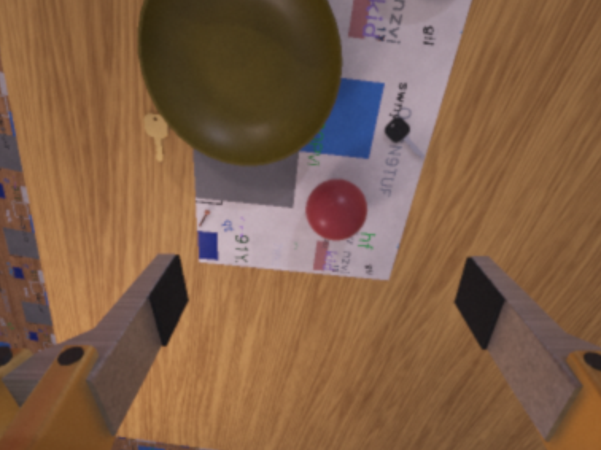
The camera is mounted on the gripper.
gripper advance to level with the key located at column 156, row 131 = 27.0 centimetres
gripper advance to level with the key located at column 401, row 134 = 26.7 centimetres
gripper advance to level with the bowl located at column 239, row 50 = 26.5 centimetres
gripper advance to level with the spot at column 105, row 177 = 27.4 centimetres
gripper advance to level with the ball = 20.9 centimetres
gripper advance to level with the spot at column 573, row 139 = 27.2 centimetres
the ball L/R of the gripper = right
